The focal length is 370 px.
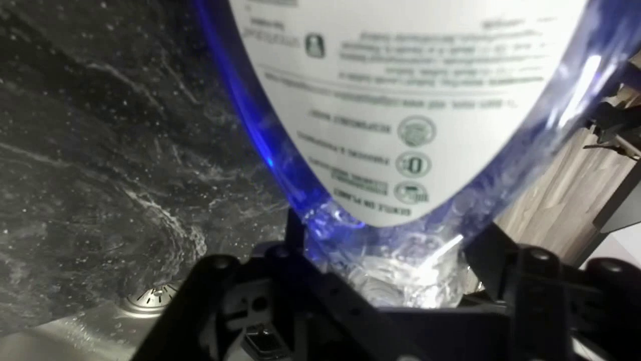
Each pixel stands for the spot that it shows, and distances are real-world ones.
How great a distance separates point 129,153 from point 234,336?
0.356 ft

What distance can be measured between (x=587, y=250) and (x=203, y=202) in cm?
373.9

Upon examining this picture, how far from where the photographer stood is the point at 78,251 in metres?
0.214

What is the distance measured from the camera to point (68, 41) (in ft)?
0.434

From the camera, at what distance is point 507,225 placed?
2.389m

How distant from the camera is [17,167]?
164 mm

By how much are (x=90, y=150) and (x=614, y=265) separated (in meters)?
0.206

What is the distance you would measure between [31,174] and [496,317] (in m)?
0.196

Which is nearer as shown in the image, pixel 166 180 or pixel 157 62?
pixel 157 62

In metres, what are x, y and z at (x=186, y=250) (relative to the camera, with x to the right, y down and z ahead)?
(-0.087, 0.044, 0.239)

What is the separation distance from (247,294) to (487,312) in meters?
0.068

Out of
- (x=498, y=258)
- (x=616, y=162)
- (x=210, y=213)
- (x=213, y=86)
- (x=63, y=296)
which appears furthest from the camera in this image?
(x=616, y=162)

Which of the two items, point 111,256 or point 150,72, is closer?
point 150,72

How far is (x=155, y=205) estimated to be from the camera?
0.666 feet

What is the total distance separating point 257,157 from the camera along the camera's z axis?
19.6 cm

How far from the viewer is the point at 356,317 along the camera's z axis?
0.277 feet

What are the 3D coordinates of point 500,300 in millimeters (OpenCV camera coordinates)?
(65, 43, 134)

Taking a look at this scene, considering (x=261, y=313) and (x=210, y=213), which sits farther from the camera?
(x=210, y=213)

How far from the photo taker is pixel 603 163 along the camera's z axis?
6.780ft

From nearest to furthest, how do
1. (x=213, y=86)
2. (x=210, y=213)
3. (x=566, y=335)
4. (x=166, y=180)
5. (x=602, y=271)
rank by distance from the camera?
(x=566, y=335)
(x=602, y=271)
(x=213, y=86)
(x=166, y=180)
(x=210, y=213)

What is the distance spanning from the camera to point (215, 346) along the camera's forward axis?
0.295 ft

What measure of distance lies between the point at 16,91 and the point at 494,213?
182mm

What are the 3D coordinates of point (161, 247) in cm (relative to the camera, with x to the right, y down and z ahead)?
(-9.9, 4.1, 23.0)
